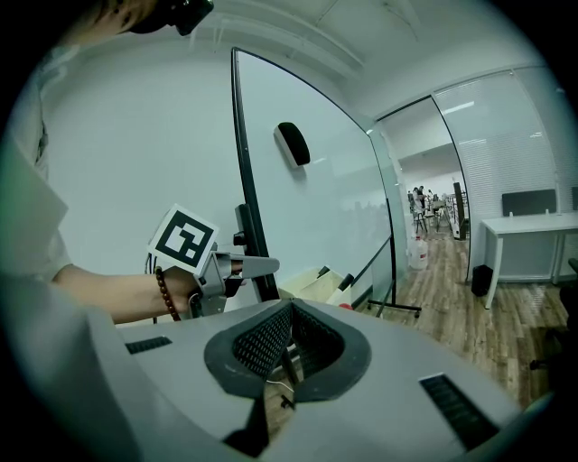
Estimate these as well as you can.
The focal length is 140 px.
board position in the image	column 325, row 199
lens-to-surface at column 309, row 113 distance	0.407 metres
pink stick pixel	Not in frame
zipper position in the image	Zipper not found
